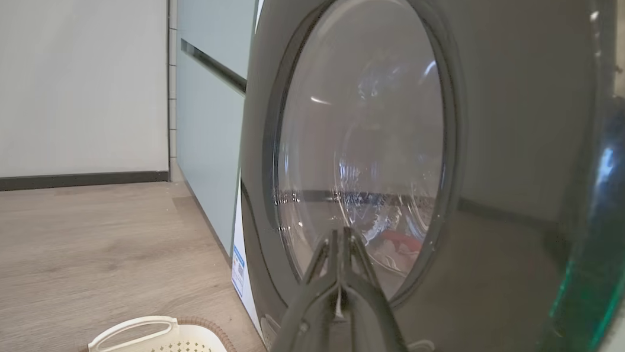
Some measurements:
Looking through the camera, the spot at pixel (35,157) is about 104.3 cm away.
Looking through the camera, the spot at pixel (188,256) is about 79.5 cm away.
Looking through the camera, the spot at pixel (58,61) is about 98.0 cm away.
Looking through the camera, the spot at pixel (185,312) is about 63.5 cm away.
